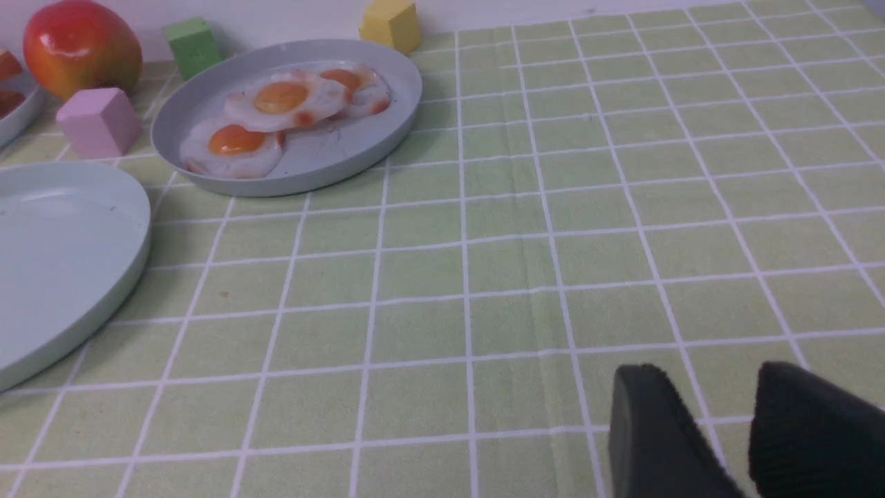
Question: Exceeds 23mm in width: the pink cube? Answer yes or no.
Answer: yes

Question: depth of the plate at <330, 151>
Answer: 416mm or so.

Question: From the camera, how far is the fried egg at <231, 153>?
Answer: I'd say 417mm.

